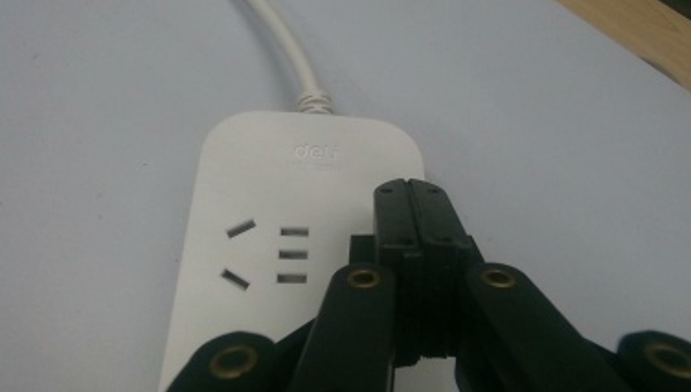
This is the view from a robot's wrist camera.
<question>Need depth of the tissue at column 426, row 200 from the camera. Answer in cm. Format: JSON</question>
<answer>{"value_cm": null}</answer>
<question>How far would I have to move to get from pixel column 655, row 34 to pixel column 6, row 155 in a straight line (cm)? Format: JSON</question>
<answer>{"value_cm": 34.8}</answer>
